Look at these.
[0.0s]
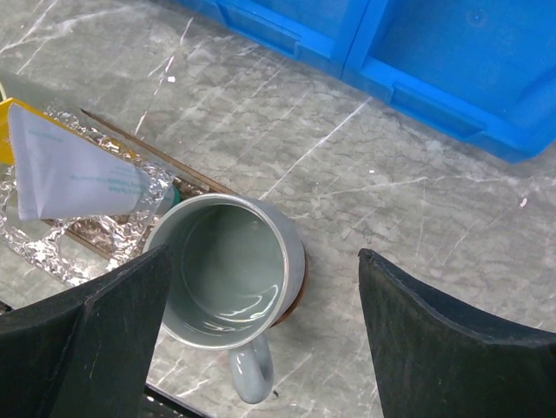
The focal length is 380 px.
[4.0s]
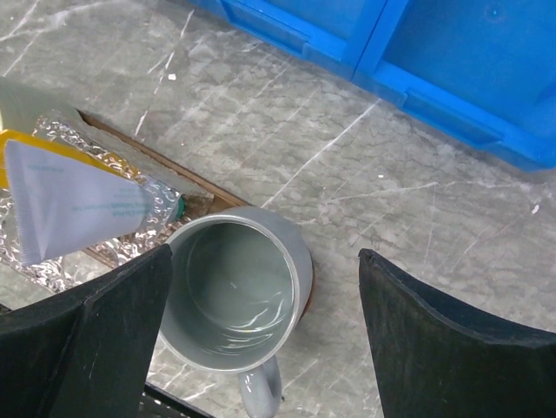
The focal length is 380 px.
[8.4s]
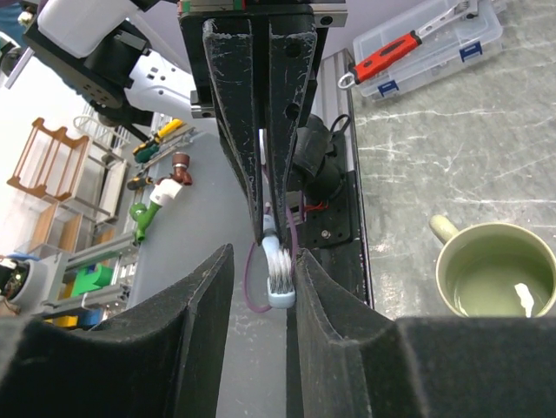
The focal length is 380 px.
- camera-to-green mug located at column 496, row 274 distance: 15 inches
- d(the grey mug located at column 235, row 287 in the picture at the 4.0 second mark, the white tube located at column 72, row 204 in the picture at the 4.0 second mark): 6 inches
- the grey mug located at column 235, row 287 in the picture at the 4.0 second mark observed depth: 12 inches
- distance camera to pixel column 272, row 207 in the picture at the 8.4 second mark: 9 inches
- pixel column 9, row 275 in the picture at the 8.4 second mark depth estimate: 34 inches
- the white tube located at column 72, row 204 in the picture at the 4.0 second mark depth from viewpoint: 7 inches
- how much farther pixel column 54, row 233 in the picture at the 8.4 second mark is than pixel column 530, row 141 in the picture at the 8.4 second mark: 76 inches
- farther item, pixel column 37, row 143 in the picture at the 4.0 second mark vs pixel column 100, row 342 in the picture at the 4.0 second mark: pixel column 37, row 143 in the picture at the 4.0 second mark
